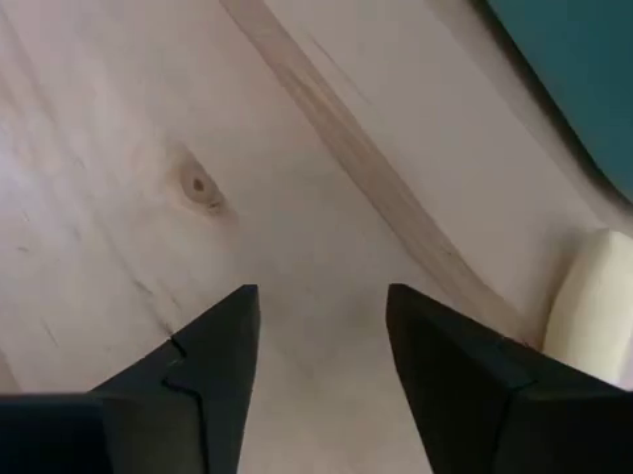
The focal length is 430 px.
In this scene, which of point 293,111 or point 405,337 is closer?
point 405,337

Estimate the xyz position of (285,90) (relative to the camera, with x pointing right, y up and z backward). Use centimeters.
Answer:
(-0.9, 4.1, -12.0)

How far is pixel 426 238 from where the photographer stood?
12.1 cm

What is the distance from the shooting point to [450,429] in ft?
0.251

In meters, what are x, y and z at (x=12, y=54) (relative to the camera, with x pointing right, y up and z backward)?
(-0.079, 0.048, -0.106)

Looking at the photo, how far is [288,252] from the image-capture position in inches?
4.43

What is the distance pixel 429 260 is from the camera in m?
0.120

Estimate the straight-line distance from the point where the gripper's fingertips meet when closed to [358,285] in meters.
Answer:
0.010

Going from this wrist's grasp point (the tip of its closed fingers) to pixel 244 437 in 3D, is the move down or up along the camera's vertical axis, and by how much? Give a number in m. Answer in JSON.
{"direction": "down", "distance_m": 0.031}

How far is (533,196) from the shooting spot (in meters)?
0.130

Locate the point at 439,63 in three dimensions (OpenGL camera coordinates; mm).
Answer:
(37, 52, -131)

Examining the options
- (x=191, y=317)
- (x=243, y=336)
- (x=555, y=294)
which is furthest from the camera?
(x=555, y=294)

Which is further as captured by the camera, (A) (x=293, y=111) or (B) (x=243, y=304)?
(A) (x=293, y=111)

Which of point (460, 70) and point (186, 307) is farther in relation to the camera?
point (460, 70)

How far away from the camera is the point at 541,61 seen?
13.0cm

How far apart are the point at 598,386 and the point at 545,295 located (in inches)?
2.74

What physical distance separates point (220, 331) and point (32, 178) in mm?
67

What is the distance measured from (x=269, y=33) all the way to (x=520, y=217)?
9.0cm

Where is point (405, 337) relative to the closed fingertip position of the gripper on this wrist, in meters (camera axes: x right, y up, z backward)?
(0.015, -0.004, 0.015)

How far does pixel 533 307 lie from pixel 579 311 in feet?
0.044

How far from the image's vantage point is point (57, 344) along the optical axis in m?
0.098

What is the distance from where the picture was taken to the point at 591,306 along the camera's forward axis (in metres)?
0.126

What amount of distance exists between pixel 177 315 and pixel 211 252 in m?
0.018

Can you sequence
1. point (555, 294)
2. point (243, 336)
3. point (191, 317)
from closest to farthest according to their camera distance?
point (243, 336) → point (191, 317) → point (555, 294)

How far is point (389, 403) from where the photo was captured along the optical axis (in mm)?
112

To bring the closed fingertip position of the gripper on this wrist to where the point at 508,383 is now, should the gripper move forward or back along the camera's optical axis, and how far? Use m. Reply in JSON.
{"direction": "back", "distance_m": 0.048}

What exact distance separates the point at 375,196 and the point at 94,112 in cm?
7.8
